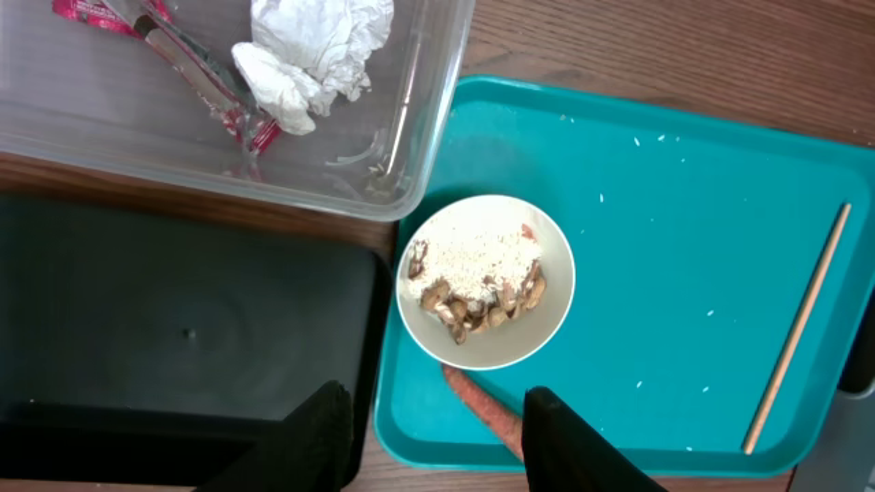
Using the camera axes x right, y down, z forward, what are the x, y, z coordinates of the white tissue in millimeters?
-69, -120, 250
